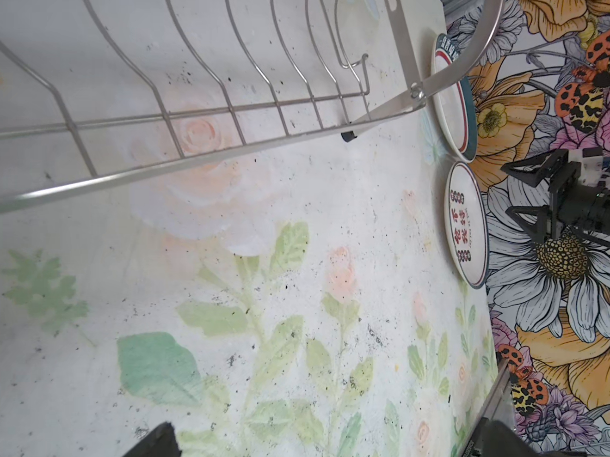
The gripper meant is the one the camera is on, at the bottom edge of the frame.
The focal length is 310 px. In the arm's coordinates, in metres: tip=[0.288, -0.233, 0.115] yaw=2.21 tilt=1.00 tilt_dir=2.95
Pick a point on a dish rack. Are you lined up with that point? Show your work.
Dish rack: at (326, 29)
Going straight down, the gripper lands at: (178, 386)
Offset right in the picture ~ 0.124 m
Offset up in the picture ~ 0.293 m
Picture right, in the arm's axes = (cos(yaw), sin(yaw)) = (cos(2.21), sin(2.21)) = (-0.597, 0.803)
Picture up, in the arm's axes = (-sin(yaw), cos(yaw)) = (-0.803, -0.597)
Move = offset right * picture right + offset up * picture up = 0.124 * (-0.597, 0.803) + 0.293 * (-0.803, -0.597) = (-0.309, -0.075) m
New position = tip + move = (0.288, -0.233) + (-0.309, -0.075) = (-0.021, -0.308) m
Length of the move = sqrt((-0.309)**2 + (-0.075)**2) = 0.318 m
Lined up (within 0.02 m)? 0.318 >= 0.02, so no
